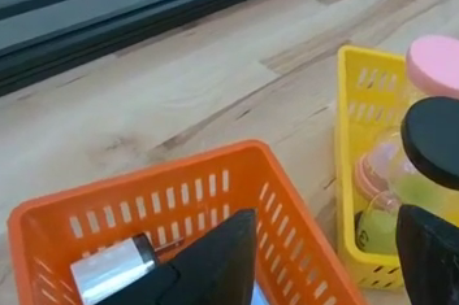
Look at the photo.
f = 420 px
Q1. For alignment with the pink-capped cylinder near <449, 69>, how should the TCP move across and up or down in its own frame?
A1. 6.4 cm to the right and 2.5 cm up.

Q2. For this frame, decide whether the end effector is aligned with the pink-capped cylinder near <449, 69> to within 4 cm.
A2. No.

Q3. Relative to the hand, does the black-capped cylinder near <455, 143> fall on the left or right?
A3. Right.

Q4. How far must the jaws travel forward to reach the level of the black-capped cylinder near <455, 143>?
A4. 6.3 cm.

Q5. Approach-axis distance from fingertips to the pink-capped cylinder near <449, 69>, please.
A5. 10.6 cm.

